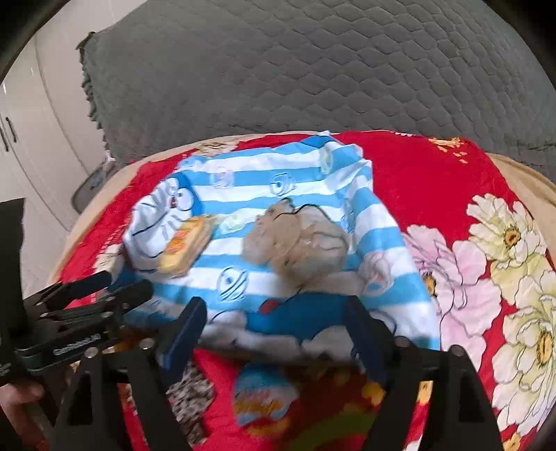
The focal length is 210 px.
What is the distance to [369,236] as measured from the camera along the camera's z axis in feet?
0.525

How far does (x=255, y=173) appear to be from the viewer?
27.9 centimetres

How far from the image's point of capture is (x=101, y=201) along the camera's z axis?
1.383 ft

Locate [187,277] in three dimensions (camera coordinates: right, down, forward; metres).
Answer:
(-0.103, 0.041, 0.226)

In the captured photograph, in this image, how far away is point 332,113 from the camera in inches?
15.82

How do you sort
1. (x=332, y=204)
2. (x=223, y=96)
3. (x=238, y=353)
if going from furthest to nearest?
1. (x=223, y=96)
2. (x=332, y=204)
3. (x=238, y=353)

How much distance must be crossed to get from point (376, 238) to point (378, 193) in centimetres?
12.0

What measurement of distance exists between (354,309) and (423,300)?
5.6 cm

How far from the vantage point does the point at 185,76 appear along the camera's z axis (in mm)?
375

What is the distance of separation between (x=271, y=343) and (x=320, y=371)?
0.051 m

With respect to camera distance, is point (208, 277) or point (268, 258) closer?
point (268, 258)

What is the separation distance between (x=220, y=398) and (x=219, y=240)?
0.176 m

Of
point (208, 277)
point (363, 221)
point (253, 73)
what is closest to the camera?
point (363, 221)

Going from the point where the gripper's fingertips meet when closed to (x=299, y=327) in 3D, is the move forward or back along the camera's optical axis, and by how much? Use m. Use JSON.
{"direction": "forward", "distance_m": 0.037}

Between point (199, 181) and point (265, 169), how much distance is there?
103 mm

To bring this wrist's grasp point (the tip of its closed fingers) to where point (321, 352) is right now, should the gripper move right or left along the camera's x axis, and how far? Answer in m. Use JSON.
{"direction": "right", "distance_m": 0.029}

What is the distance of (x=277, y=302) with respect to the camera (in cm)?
18.8

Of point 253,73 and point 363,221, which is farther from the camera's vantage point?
point 253,73

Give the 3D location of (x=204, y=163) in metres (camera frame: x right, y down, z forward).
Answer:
(-0.112, -0.120, 0.298)

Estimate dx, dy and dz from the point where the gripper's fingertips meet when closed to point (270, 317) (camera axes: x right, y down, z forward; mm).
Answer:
(-7, 29, 49)

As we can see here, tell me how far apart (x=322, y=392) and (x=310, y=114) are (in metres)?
0.495

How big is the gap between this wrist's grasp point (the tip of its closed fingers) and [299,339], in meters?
0.036

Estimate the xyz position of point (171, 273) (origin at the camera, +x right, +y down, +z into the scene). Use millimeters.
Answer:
(-118, 35, 216)

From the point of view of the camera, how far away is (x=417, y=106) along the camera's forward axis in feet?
1.077

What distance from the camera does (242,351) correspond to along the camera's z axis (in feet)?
0.458

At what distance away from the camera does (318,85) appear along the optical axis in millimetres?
364

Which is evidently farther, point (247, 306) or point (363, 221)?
point (247, 306)
